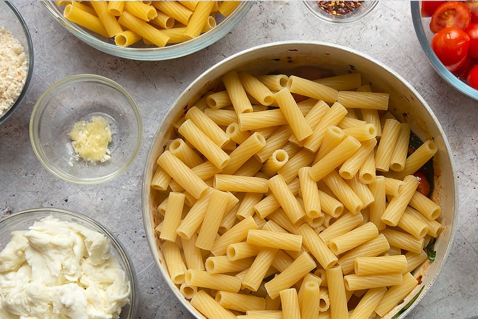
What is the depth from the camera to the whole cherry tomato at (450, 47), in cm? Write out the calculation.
Edges: (448, 27), (448, 67)
Real span across the view ≈ 3.5 cm
Span in the image = 67 − 27 = 40 px
Focal length ≈ 910 px
Depth = focal length × real span ÷ span in the image = 910 × 3.5 ÷ 40 = 79.6 cm
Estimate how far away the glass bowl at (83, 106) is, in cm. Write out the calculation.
Edges: (29, 129), (142, 129)
Real span across the view ≈ 10.7 cm
Span in the image = 142 − 29 = 113 px
Depth = focal length × real span ÷ span in the image = 910 × 10.7 ÷ 113 = 86.2 cm
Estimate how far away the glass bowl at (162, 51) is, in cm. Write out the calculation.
Edges: (40, 3), (254, 3)
Real span across the view ≈ 19.0 cm
Span in the image = 254 − 40 = 214 px
Depth = focal length × real span ÷ span in the image = 910 × 19.0 ÷ 214 = 80.8 cm
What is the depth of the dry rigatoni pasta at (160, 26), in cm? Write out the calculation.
Edges: (56, 2), (243, 2)
Real span across the view ≈ 16.6 cm
Span in the image = 243 − 56 = 187 px
Depth = focal length × real span ÷ span in the image = 910 × 16.6 ÷ 187 = 80.8 cm
